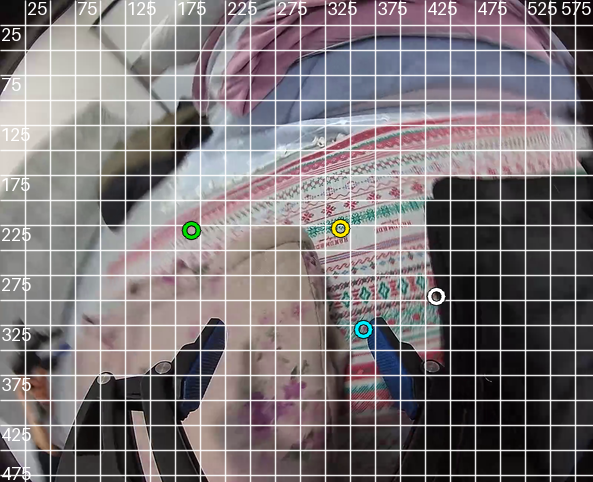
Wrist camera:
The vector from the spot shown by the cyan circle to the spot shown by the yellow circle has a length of 0.12 m.
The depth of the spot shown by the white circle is 0.18 m.
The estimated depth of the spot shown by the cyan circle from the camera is 0.20 m.
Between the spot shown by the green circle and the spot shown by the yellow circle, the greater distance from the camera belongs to the spot shown by the green circle.
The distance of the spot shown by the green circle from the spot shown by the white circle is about 0.40 m.
